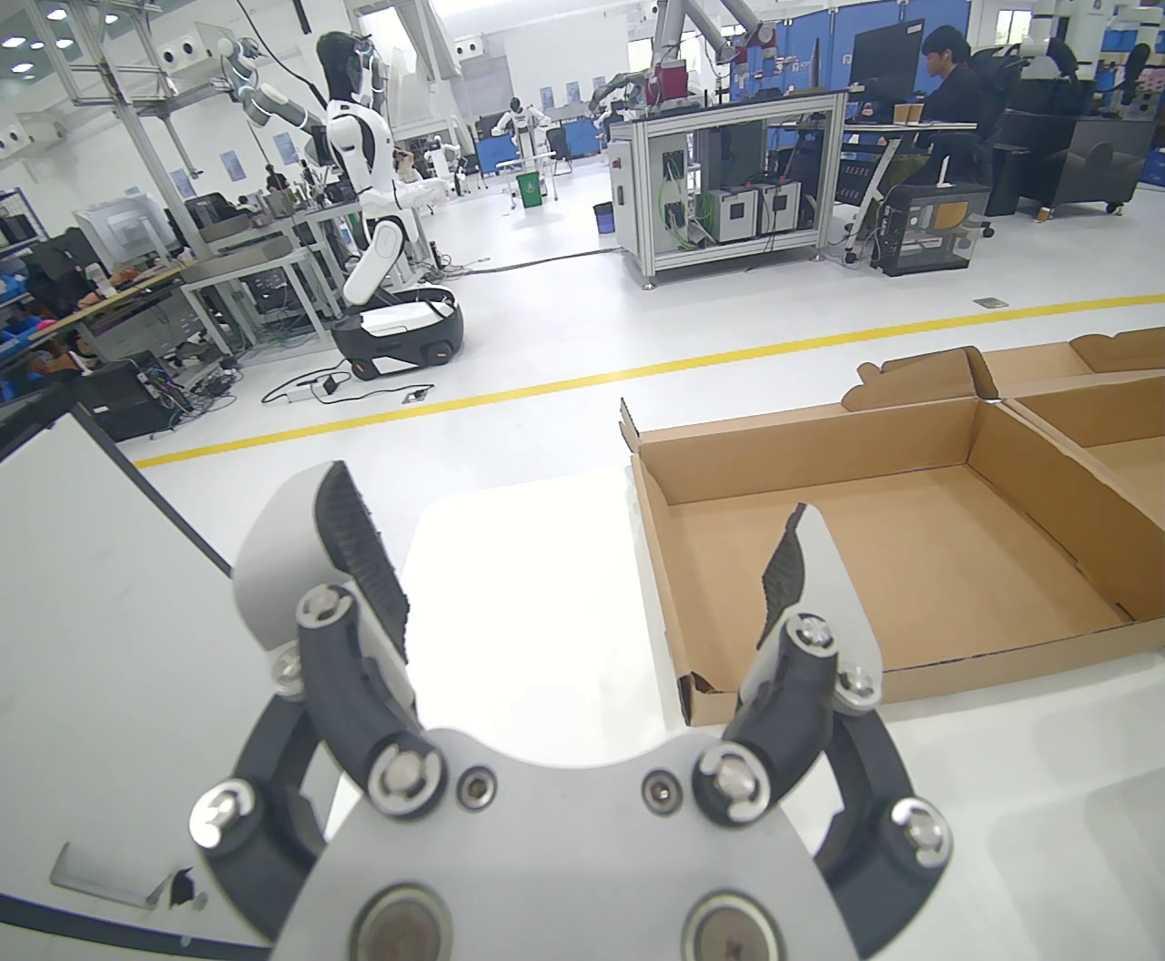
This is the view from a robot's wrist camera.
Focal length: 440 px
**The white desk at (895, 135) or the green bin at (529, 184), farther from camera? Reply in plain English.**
Comparing the green bin at (529, 184) and the white desk at (895, 135), the more distant object is the green bin.

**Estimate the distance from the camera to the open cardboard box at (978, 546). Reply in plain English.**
The camera's distance to the open cardboard box at (978, 546) comes out to 32.6 centimeters.

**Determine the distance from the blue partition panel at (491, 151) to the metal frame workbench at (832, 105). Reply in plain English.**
As the crow flies, the blue partition panel at (491, 151) to the metal frame workbench at (832, 105) is 530.3 centimeters.

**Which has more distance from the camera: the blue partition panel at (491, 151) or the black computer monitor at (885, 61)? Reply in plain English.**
Between the black computer monitor at (885, 61) and the blue partition panel at (491, 151), the more distant from the lens is the blue partition panel.

